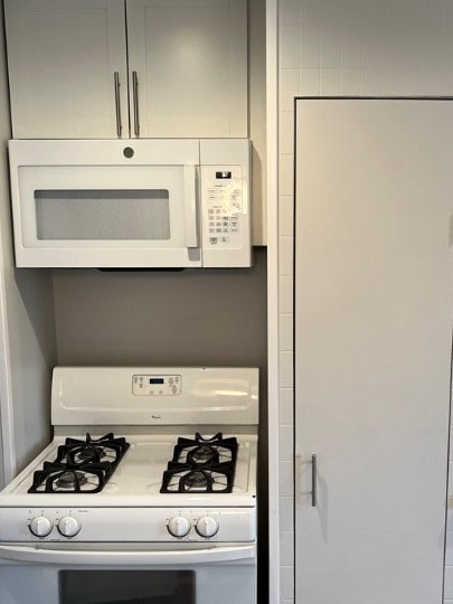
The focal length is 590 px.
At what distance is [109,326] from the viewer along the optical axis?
2.14 m

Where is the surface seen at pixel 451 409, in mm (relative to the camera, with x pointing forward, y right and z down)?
(1564, 616, 296)

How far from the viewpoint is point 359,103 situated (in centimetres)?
151

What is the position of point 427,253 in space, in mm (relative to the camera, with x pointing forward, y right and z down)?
(1532, 534, -129)

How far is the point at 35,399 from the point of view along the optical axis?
1968 millimetres

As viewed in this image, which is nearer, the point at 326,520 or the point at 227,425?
the point at 326,520

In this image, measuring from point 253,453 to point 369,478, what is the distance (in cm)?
42

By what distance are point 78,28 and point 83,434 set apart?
4.23ft

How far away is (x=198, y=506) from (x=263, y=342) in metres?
0.71

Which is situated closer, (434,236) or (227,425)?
(434,236)

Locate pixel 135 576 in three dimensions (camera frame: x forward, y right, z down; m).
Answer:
(1.59, -0.25, 0.75)

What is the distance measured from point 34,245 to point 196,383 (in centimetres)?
68

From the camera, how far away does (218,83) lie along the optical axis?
1.78m

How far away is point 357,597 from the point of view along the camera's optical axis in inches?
63.8

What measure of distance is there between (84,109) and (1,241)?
0.47 meters

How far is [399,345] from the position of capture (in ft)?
5.12

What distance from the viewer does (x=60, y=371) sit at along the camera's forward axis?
6.70ft

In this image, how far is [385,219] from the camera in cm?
153

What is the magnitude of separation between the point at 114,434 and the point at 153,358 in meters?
0.30

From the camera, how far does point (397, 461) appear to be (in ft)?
5.19
